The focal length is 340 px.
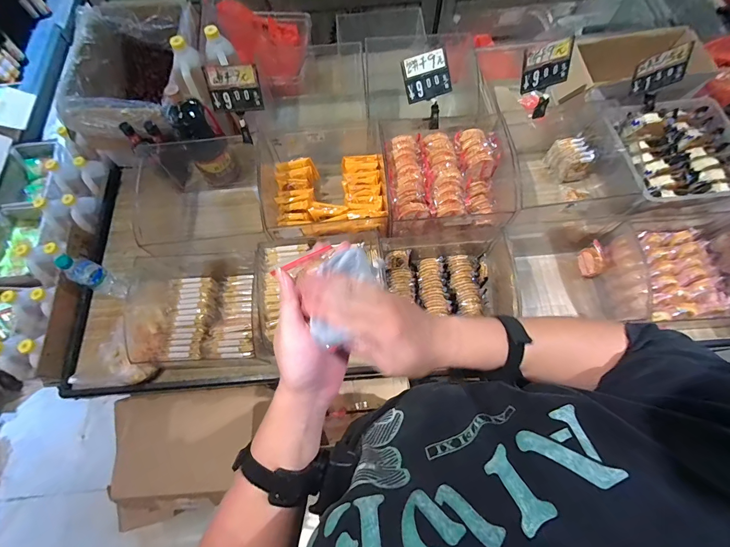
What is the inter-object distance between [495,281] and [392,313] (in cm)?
62.4

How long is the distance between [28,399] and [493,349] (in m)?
2.143

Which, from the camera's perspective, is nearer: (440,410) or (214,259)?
(440,410)

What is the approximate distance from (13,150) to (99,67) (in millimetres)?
1328

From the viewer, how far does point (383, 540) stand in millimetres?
238

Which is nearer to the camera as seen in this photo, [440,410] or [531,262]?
[440,410]

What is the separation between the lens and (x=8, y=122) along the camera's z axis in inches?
73.75

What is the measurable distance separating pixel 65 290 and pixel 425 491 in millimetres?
1126

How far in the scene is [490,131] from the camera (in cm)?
87.4

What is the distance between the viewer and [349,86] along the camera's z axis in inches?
44.50

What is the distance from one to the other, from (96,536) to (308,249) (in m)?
1.714

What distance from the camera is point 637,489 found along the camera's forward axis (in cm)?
20.8

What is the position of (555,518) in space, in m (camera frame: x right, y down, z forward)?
(0.121, 0.156, 0.216)

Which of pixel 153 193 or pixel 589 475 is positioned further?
pixel 153 193

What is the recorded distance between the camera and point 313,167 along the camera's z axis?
0.944m

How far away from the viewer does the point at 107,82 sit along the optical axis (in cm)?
113.3

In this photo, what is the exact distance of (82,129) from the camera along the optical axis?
0.986m

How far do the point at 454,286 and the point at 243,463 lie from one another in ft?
2.261

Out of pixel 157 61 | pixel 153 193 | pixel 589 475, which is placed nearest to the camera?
pixel 589 475

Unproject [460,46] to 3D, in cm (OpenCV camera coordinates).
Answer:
(29.8, -70.9, 105.8)

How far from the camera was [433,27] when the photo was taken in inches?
65.49

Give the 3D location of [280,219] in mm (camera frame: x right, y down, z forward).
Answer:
(-222, -142, 887)

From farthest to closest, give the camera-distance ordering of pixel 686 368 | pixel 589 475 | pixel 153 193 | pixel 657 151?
pixel 153 193 > pixel 657 151 > pixel 686 368 > pixel 589 475
